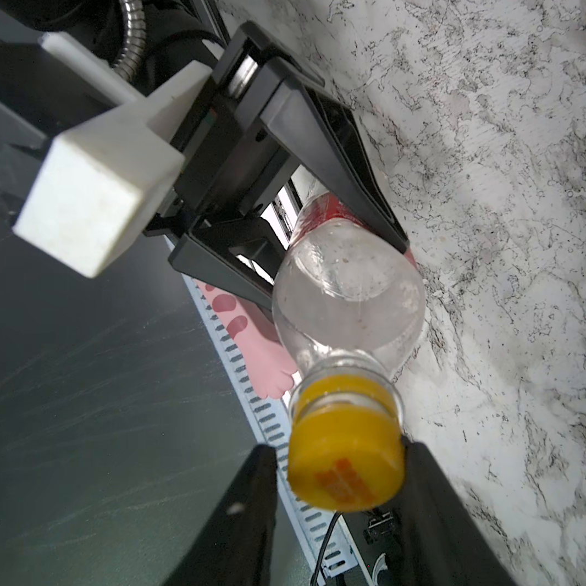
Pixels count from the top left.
> How wide should I open the fingers to get around the orange-yellow cap at (344, 446)? (in centimetres) Just the number.
2.5
> how far away is the orange-yellow cap at (344, 446) from the camera in this shot
(in centimetres) Just the number.
7.8
